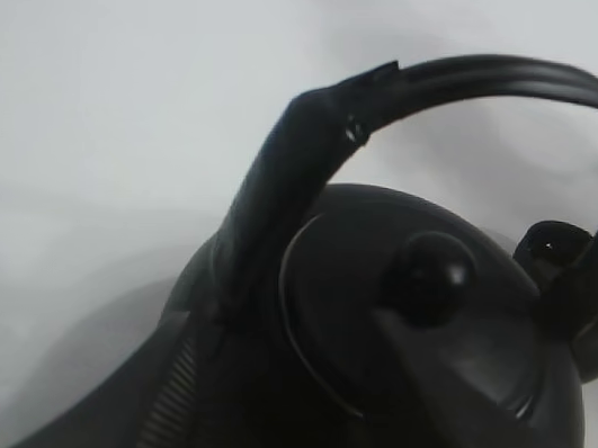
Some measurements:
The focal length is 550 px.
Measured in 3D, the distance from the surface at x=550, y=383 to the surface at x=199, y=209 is 7.0 in.
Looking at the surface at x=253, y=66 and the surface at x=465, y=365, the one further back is the surface at x=253, y=66.
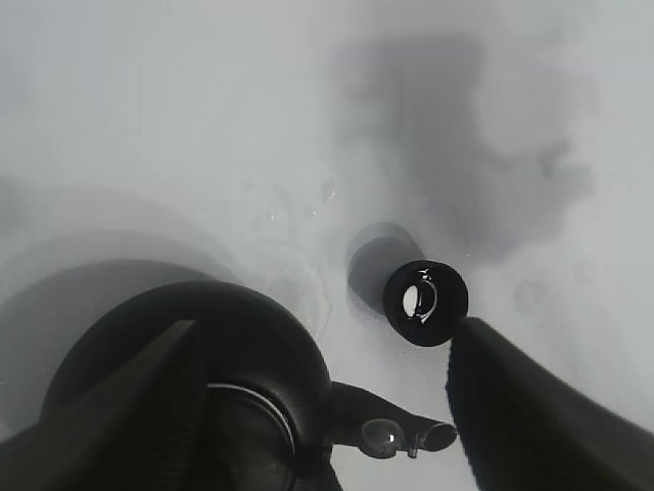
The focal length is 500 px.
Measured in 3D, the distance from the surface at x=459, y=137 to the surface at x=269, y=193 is 5.4 in.
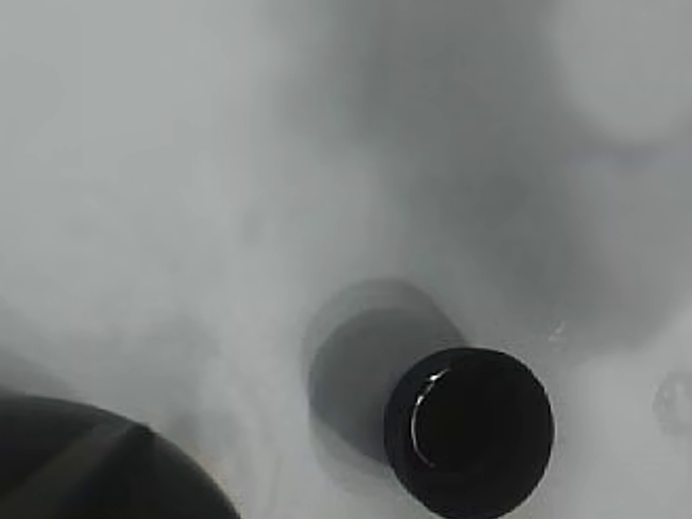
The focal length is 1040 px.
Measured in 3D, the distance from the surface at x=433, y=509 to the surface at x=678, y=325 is 4.7 in.
